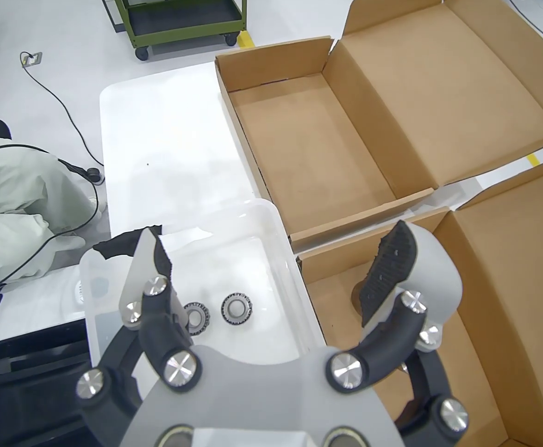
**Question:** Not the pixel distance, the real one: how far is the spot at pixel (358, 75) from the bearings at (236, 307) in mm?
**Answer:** Close to 394 mm.

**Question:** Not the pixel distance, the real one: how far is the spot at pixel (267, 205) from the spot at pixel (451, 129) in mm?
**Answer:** Close to 282 mm.

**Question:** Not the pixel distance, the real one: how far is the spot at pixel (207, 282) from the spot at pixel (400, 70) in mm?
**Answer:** Close to 425 mm.

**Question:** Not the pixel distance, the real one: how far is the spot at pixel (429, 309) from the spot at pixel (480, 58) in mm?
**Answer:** Close to 443 mm.

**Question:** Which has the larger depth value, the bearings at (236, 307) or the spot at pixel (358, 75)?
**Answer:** I think the spot at pixel (358, 75).

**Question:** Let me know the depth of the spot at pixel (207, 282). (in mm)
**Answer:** About 291 mm.

